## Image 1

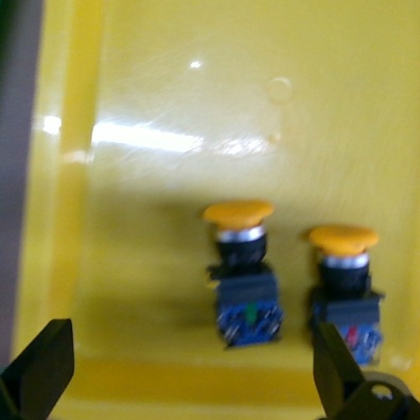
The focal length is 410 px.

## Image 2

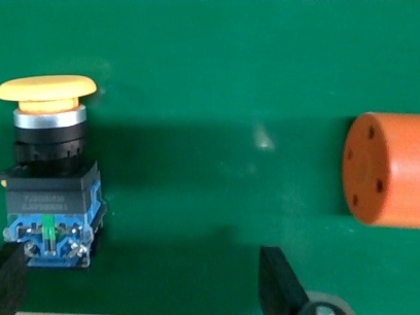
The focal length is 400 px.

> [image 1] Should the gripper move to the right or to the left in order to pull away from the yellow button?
Left.
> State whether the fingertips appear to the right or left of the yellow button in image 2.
Right.
